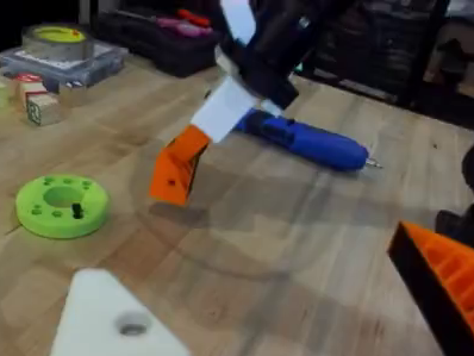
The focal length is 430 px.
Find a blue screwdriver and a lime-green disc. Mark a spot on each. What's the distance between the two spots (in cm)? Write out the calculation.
Blue screwdriver: pixel (322, 147), depth ≈ 59.5 cm
Lime-green disc: pixel (63, 200), depth ≈ 45.3 cm
Offset across the image ≈ 32.3 cm
Depth offset = 59.5 − 45.3 = 14.2 cm
Straight-line distance = √(offset across the image² + depth offset²) = √(32.3² + 14.2²) = 35.3 cm
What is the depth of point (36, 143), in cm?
54.3
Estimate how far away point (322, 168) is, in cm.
61.3
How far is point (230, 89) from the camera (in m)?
0.356
